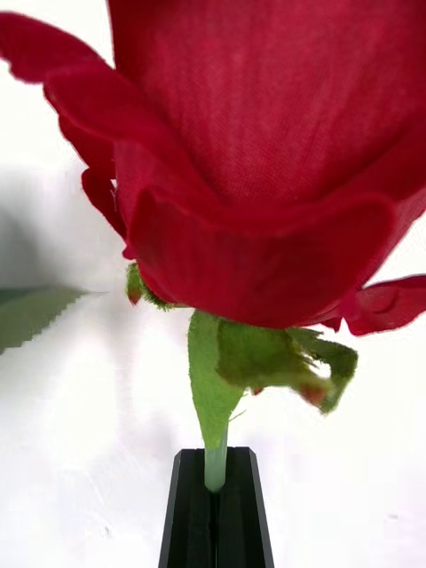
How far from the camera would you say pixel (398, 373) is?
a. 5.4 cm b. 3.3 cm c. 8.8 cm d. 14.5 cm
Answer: d
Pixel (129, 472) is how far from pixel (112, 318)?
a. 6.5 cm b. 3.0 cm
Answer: a
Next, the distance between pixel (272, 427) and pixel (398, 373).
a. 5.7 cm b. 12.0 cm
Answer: a
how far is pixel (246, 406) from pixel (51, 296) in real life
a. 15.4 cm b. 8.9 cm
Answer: b
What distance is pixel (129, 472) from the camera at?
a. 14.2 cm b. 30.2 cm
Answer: a
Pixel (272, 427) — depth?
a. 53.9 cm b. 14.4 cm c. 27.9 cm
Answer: b
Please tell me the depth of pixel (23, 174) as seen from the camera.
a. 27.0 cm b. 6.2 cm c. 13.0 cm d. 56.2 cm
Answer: c
